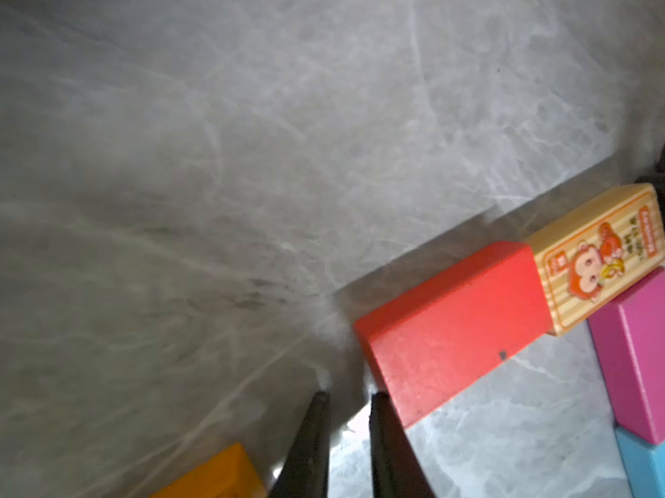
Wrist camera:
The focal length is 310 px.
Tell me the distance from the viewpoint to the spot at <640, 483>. About 13.1 centimeters
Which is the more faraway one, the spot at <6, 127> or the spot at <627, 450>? The spot at <627, 450>
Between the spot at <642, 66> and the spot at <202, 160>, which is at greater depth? The spot at <642, 66>
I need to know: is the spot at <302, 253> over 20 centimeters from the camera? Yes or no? No
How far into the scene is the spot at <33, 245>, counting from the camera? About 8.0 centimeters
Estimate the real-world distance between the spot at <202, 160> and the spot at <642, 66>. About 17.7 centimeters
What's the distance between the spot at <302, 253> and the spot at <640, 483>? About 17.3 centimeters
